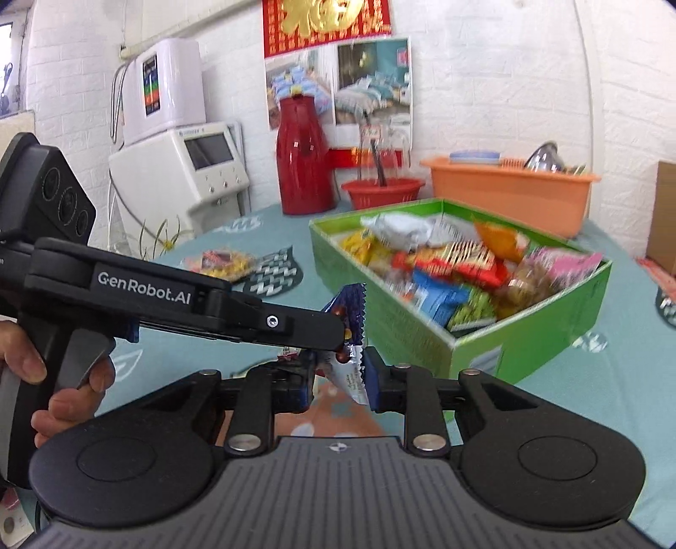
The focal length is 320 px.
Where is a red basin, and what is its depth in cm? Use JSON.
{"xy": [380, 192], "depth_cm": 60.0}
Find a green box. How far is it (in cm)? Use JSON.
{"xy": [414, 334], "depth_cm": 18.7}
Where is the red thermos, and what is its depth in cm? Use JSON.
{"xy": [306, 161], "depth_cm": 68.5}
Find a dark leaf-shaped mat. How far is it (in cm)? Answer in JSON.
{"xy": [275, 273], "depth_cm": 42.8}
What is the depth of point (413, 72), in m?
0.613
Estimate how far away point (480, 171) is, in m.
0.430
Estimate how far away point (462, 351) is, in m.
0.154
